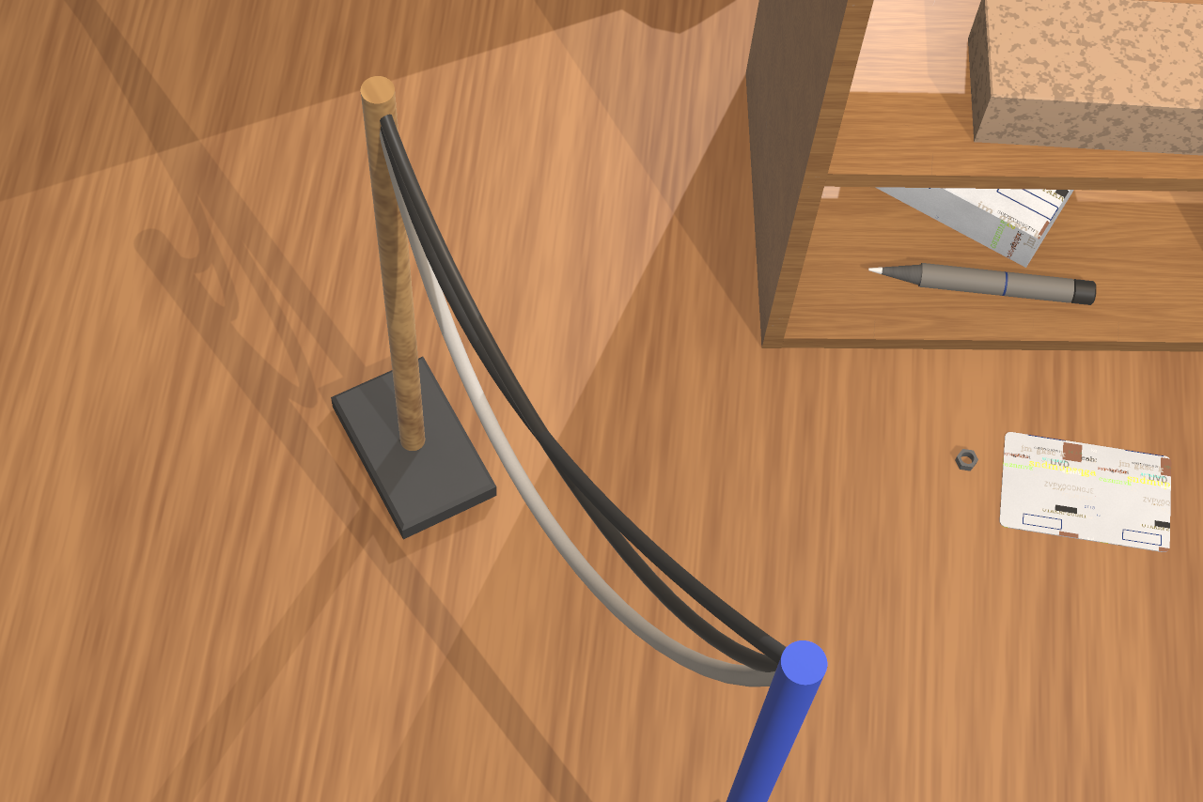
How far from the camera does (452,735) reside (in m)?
0.905

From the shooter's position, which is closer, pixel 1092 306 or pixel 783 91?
pixel 783 91

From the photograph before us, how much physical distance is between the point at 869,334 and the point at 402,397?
25.6 cm

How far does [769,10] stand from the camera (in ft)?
3.243

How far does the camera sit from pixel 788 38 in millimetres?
919

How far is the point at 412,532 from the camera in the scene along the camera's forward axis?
0.945 metres

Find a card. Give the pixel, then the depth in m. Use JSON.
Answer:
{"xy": [1085, 492], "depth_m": 0.977}

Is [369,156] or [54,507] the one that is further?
[54,507]

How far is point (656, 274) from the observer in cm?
102.5

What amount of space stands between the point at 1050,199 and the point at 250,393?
42.9 centimetres

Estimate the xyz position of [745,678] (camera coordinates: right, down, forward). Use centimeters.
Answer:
(4.3, 8.2, 56.9)

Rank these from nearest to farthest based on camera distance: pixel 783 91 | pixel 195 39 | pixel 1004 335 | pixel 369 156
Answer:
pixel 369 156
pixel 783 91
pixel 1004 335
pixel 195 39

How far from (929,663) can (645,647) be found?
0.455ft

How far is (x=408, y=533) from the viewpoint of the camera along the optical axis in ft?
3.099

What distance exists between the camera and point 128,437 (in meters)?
0.968

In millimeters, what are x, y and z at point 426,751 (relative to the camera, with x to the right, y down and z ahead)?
(-82, 165, 901)

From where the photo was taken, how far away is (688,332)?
1.010 metres

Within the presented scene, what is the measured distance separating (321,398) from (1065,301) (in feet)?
1.286
